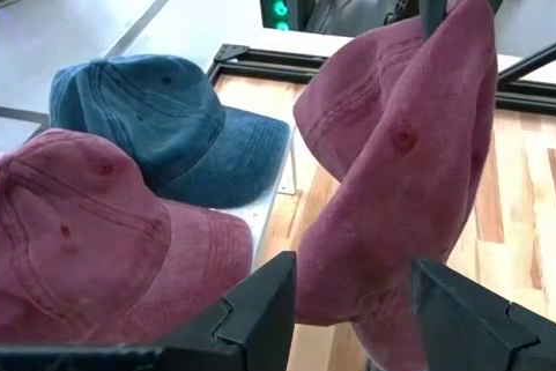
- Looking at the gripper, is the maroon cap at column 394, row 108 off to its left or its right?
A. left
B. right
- B
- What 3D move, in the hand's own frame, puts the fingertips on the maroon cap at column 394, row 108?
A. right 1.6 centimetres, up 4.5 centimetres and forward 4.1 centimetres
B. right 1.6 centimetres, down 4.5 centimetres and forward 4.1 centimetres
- A
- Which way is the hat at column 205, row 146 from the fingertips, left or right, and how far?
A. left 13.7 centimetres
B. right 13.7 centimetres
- A
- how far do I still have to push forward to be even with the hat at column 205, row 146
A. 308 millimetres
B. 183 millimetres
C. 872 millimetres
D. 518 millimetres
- A
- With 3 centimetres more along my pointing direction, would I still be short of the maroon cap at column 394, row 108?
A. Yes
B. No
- A
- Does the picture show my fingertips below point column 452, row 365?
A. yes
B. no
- B
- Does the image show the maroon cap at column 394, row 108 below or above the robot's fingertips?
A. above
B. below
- A
